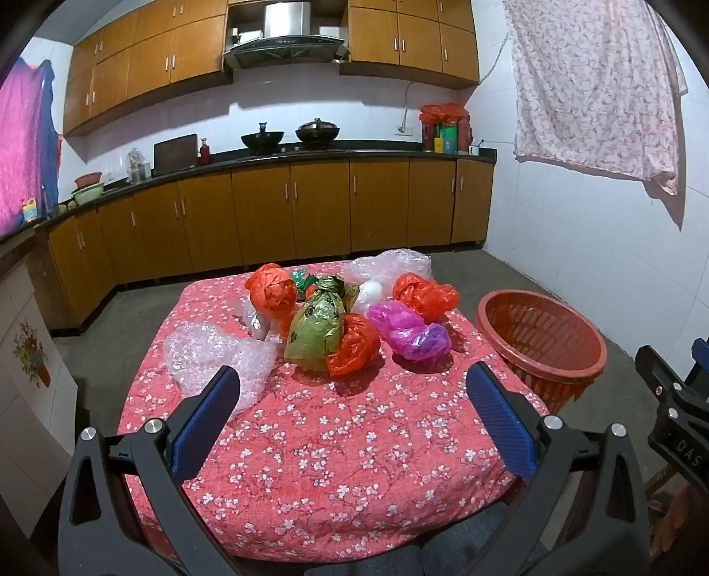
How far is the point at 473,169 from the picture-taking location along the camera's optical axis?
1.710 metres

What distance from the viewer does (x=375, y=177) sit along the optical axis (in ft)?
5.343

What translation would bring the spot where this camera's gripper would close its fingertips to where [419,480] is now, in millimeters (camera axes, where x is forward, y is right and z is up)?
(59, 57, -131)

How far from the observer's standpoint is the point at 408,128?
197.2 centimetres

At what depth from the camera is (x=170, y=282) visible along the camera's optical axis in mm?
1664

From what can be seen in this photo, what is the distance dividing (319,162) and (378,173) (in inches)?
14.93

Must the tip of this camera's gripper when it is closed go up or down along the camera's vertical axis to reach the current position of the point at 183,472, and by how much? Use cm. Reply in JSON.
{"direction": "down", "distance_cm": 1.9}

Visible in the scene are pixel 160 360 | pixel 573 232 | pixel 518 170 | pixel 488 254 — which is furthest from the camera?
pixel 488 254

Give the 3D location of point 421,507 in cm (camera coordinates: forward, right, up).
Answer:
(17.4, 5.8, -18.7)

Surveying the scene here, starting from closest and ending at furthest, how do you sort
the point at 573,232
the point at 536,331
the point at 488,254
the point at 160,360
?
the point at 160,360 < the point at 536,331 < the point at 573,232 < the point at 488,254

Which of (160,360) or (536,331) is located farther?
(536,331)

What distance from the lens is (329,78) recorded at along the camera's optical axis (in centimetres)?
165.4

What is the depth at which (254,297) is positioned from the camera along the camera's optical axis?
362 millimetres

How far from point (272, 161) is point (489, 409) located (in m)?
1.667

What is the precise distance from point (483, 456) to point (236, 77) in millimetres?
2406

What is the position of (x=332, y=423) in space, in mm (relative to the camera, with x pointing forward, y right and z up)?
(259, -22, -140)

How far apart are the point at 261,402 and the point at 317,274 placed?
0.314 m

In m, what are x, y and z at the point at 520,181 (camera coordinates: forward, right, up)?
(1.504, 1.130, 0.735)

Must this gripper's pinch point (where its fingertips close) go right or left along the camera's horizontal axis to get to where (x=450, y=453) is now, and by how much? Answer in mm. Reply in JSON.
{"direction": "right", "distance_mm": 91}

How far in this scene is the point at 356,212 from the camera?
171.5cm

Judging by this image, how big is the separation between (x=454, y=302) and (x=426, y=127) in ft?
6.701

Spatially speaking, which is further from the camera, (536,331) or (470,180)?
(470,180)

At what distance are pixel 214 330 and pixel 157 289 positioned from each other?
5.663 ft

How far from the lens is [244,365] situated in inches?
12.59

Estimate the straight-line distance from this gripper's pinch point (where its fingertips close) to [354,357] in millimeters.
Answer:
201

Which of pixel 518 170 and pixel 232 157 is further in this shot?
pixel 232 157

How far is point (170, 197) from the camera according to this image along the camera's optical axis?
135.7 centimetres
